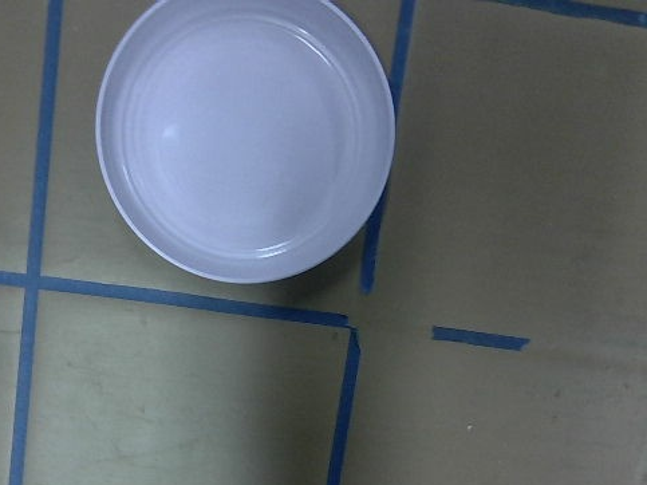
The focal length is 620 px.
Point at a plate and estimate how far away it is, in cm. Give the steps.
Pixel: (245, 123)
Edge pixels: (97, 141), (393, 141)
Apparent size = 393 - 97 = 296 px
Real size: about 19.9 cm
Distance from the camera = focal length * real size / apparent size = 620 * 19.9 / 296 = 41.7 cm
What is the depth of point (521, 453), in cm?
48.2
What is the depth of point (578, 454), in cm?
48.3
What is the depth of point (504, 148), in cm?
44.7
